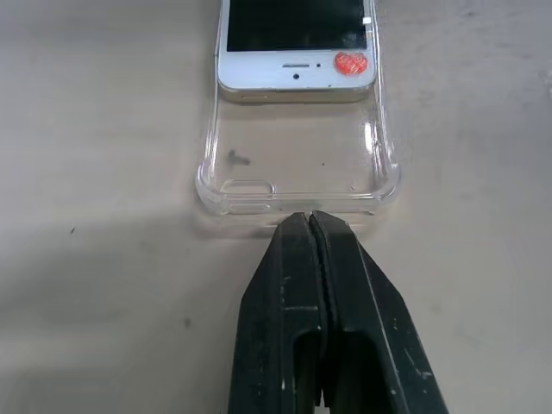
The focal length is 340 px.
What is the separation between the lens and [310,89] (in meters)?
0.115

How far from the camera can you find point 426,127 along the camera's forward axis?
116 mm

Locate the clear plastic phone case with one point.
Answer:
(298, 164)

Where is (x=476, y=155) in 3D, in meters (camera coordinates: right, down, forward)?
(0.066, -0.017, 0.112)

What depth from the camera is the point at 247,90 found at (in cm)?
11.6

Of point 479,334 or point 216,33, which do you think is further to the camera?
point 216,33

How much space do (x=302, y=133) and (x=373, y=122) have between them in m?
0.025

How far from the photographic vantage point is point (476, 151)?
0.370 feet

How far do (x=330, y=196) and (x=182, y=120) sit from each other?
59 mm

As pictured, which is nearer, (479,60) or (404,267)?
(404,267)

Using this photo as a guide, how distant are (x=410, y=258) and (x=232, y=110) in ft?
0.253

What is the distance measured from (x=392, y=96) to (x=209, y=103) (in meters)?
0.065

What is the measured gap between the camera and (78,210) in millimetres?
113

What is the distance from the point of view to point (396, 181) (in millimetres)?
110

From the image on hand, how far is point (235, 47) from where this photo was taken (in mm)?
121

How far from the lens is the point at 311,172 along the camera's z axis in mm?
112

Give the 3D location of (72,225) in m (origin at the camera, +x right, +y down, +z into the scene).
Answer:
(-0.067, 0.006, 0.111)
